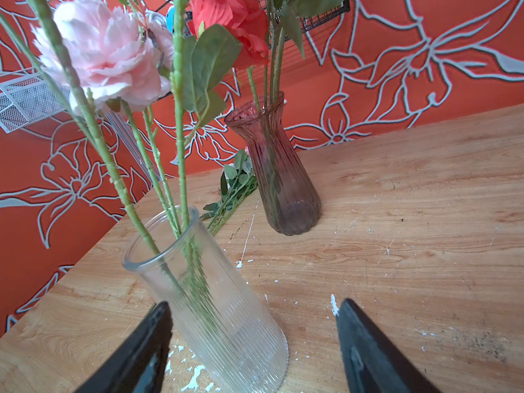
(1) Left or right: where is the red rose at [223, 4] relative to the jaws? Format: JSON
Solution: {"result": "left"}
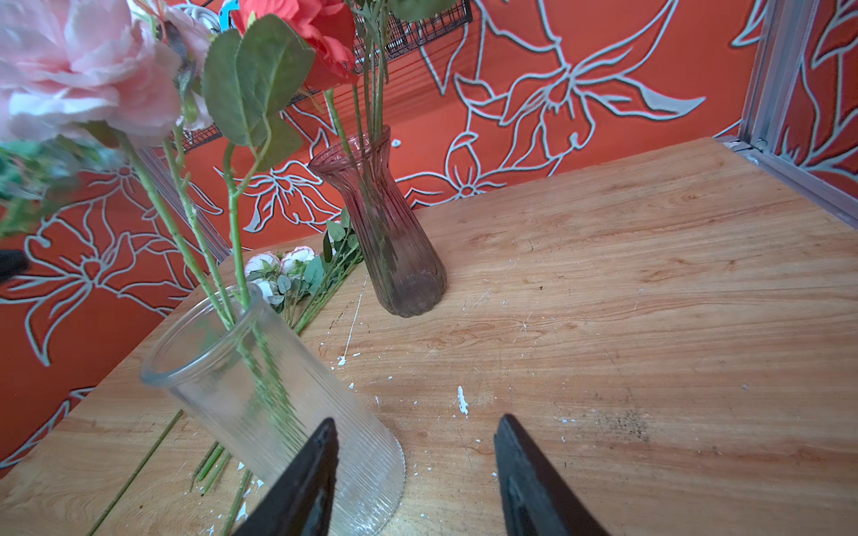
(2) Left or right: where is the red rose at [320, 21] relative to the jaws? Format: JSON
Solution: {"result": "left"}
